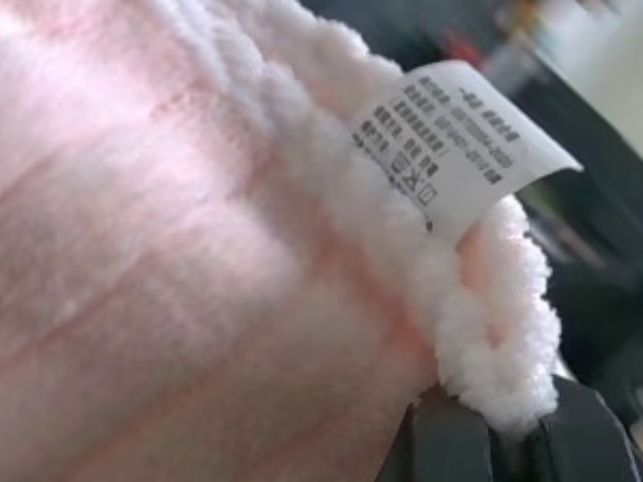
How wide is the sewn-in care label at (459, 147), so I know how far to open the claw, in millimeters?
18 millimeters
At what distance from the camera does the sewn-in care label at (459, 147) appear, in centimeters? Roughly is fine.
10 centimeters
